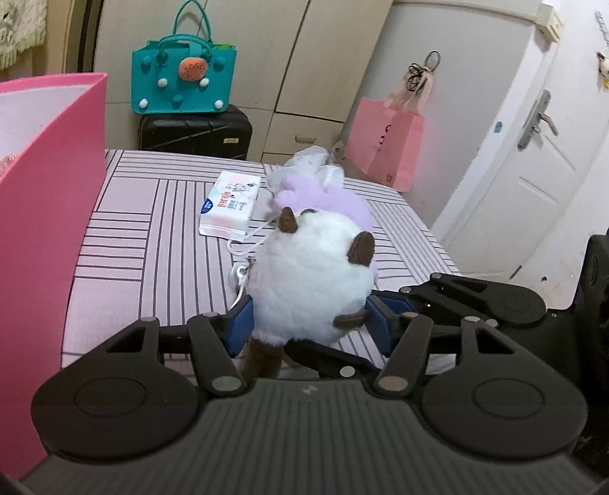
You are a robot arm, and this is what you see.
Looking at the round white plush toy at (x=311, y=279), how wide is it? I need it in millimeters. That'd be about 66 mm.
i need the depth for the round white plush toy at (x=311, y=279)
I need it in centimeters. 13.8 cm.
